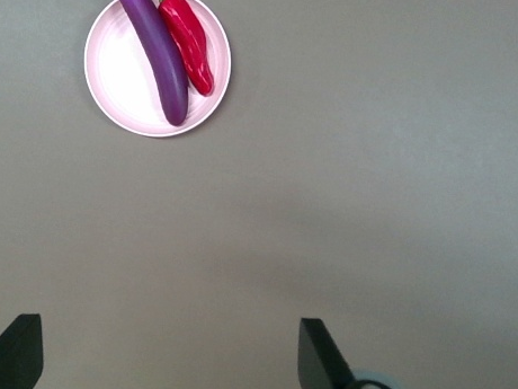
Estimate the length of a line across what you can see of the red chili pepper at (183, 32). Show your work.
True size ≈ 4.0 cm
Edge pixels: (173, 38), (201, 25)
Apparent size = √((201 − 173)² + (38 − 25)²) = 31 px
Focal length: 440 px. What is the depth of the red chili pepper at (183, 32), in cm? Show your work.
Depth = focal length × true size ÷ apparent size = 440 × 4.0 ÷ 31 = 56.8 cm
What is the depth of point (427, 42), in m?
0.614
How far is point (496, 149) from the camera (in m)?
0.636
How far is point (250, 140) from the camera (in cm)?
63.2
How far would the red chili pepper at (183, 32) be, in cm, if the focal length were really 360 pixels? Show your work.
Depth = focal length × true size ÷ apparent size = 360 × 4.0 ÷ 31 = 46.5 cm
